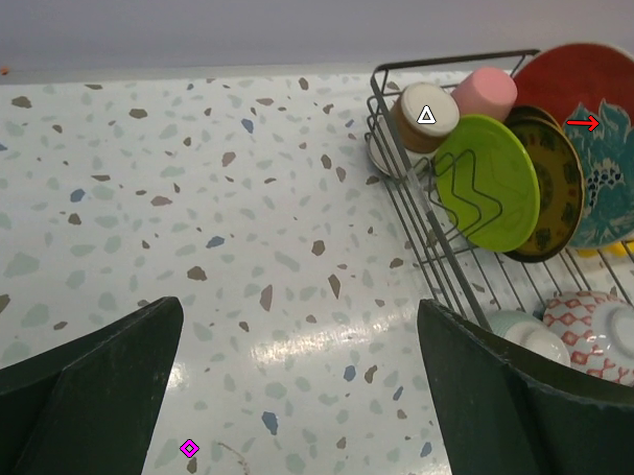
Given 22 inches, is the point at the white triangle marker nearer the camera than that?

Yes

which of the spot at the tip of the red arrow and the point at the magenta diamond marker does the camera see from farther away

spot at the tip of the red arrow

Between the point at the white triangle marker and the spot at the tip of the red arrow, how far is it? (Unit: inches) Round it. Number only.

7

